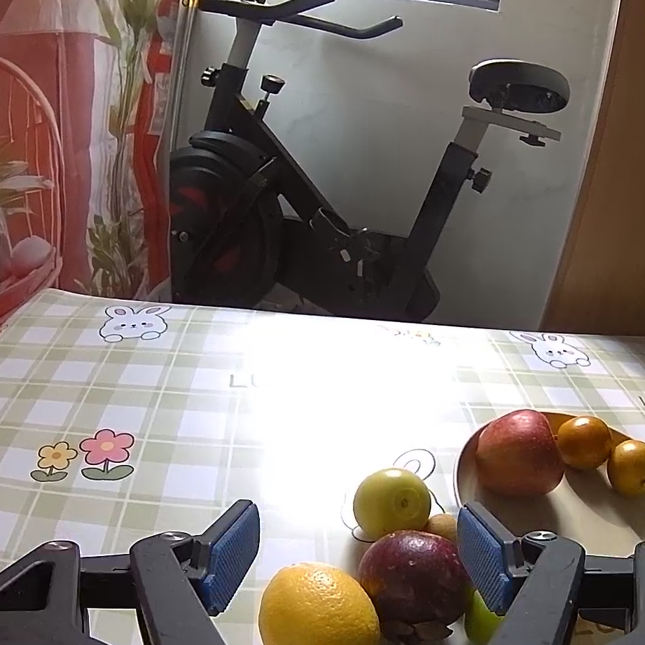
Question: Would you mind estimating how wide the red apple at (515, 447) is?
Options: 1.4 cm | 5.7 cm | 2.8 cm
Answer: 5.7 cm

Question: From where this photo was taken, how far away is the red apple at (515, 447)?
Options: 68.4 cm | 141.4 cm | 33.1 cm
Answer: 33.1 cm

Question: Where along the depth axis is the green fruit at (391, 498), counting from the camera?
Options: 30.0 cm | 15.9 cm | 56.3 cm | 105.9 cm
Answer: 30.0 cm

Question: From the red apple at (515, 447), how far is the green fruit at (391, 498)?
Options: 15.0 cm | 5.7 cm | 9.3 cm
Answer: 9.3 cm

